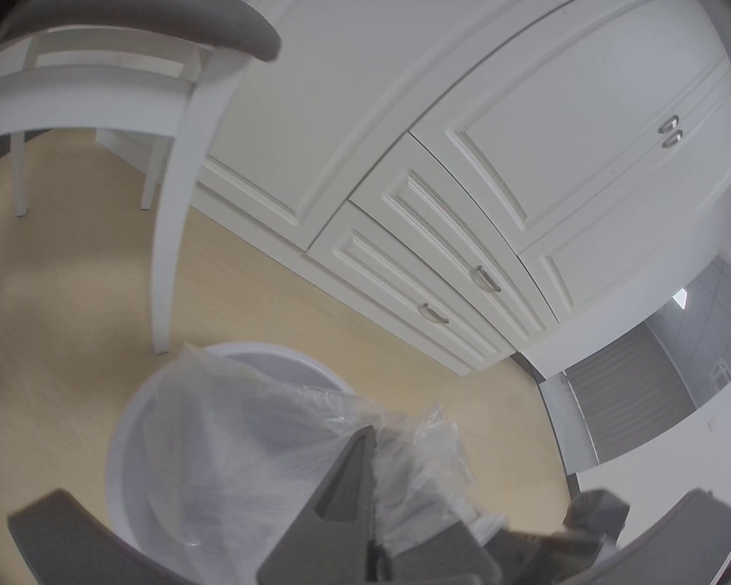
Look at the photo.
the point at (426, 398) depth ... 0.664 m.
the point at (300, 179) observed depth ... 0.465 m.
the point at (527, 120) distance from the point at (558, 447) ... 2.369 m.
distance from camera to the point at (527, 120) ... 0.334 m.
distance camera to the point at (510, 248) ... 0.511 m.
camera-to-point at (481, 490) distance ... 0.545 m.
